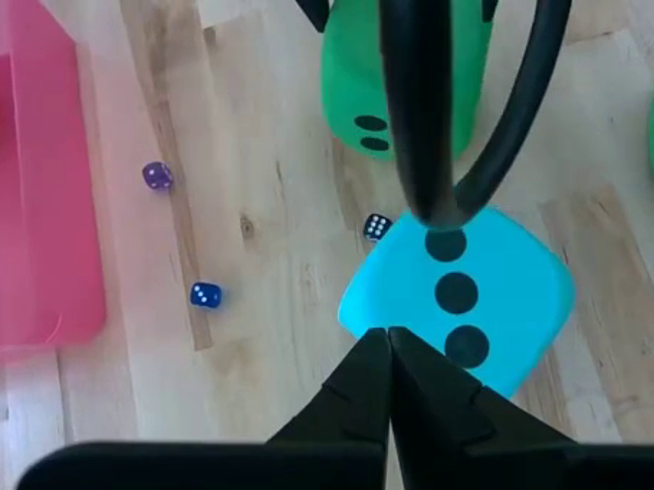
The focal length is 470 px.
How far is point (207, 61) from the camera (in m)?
0.32
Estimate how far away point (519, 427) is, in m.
0.06
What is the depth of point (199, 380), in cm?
27.9
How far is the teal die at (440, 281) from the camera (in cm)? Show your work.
True size ≈ 7.8 cm
Endpoints: (378, 243), (546, 348)
Size in pixels = √((546 − 378)² + (348 − 243)²) = 198 px
Depth = focal length × true size ÷ size in pixels = 470 × 7.8 ÷ 198 = 18.5 cm
